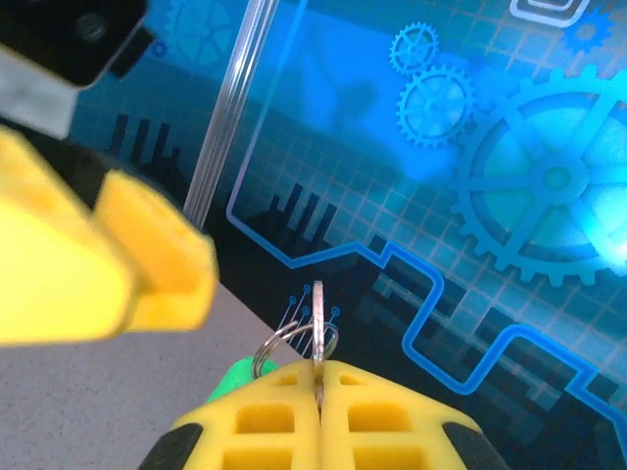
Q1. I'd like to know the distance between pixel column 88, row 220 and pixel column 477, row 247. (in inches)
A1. 22.5in.

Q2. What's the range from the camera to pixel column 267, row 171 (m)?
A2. 0.796m.

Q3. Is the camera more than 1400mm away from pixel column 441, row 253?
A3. No.

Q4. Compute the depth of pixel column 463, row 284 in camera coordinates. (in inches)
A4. 23.2in.

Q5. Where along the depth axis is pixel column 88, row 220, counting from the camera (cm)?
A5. 8.9cm.

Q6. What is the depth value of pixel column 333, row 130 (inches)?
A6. 27.8in.

